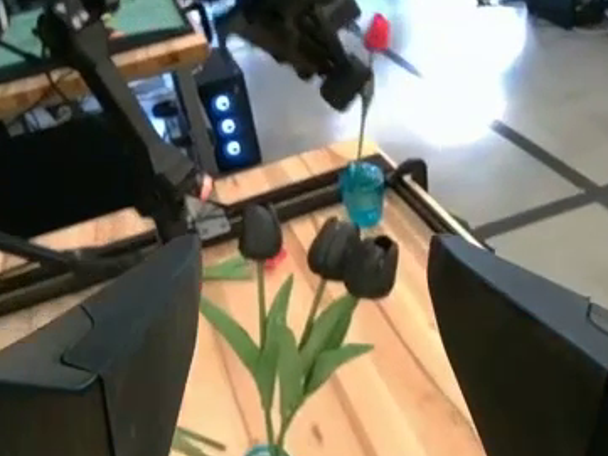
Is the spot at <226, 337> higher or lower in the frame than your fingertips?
lower
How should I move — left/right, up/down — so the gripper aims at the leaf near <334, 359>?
3.2 cm right, then 22.1 cm down
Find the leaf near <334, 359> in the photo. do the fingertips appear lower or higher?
higher
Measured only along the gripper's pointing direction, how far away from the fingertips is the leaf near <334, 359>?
23.6 cm
